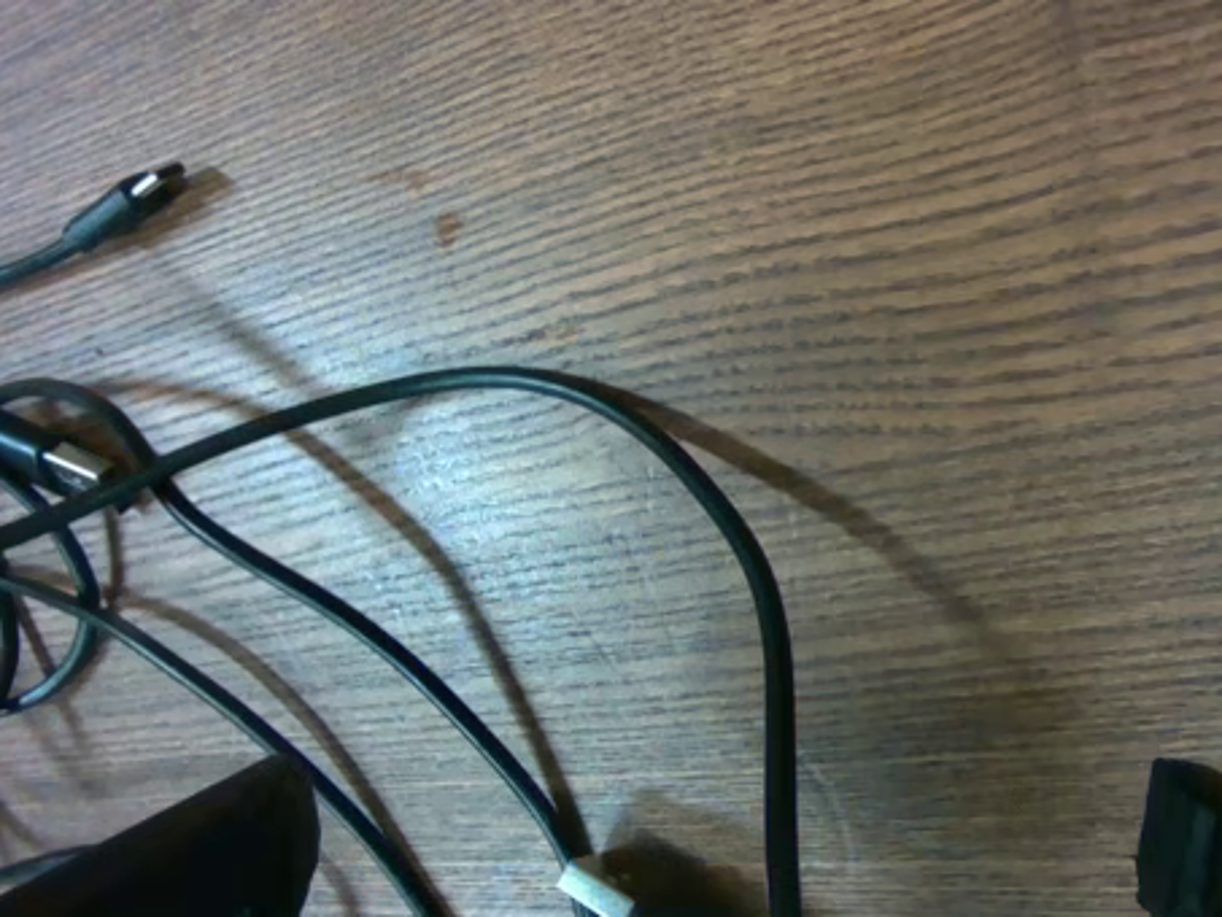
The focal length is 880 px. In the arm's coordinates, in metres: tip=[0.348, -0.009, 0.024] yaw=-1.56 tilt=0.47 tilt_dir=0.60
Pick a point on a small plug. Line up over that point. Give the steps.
Small plug: at (147, 190)
Spot straight below the gripper: (806, 711)
Error right in the picture ≈ -0.122 m
Error up in the picture ≈ 0.085 m
Picture right, in the arm's axes = (cos(yaw), sin(yaw)) = (cos(-1.56), sin(-1.56)) = (0.011, -1.000)
Picture up, in the arm's axes = (-sin(yaw), cos(yaw)) = (1.000, 0.011)
Move = error right * picture right + error up * picture up = -0.122 * (0.011, -1.000) + 0.085 * (1.000, 0.011) = (0.084, 0.123) m
New position = tip + move = (0.348, -0.009) + (0.084, 0.123) = (0.432, 0.114) m
Length of the move = sqrt(0.084^2 + 0.123^2) = 0.149 m
Lined up before moving (within 0.02 m)? 0.149 >= 0.02, so no
